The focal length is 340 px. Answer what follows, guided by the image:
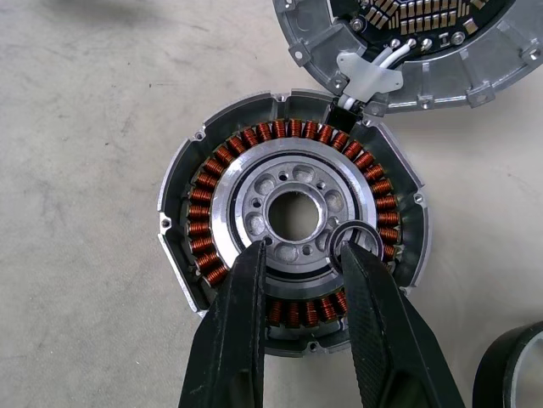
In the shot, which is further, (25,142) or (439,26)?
(25,142)

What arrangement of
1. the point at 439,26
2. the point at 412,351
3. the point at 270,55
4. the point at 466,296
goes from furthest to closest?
the point at 270,55, the point at 466,296, the point at 439,26, the point at 412,351

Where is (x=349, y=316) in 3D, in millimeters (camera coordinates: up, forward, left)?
(-30, 85, -21)

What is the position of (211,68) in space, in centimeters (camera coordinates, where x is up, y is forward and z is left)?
(6.2, 15.6, 2.7)

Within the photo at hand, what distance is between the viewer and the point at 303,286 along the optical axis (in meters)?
0.11

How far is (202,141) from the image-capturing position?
0.391 ft

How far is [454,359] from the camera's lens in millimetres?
121

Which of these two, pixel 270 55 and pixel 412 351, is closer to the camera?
pixel 412 351

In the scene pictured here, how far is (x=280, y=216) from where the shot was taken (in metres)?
0.13

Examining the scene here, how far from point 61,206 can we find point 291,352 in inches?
4.17

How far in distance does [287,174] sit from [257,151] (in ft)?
0.05

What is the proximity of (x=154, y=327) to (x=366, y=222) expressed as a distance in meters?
0.09

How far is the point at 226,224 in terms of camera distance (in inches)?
4.46

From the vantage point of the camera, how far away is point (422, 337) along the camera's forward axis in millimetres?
64

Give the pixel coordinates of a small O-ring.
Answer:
(355, 235)

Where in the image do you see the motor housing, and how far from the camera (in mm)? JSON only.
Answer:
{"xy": [182, 221], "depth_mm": 118}

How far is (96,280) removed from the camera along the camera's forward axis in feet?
0.41

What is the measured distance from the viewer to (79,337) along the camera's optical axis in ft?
0.39

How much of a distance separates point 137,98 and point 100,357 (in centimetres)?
10.8
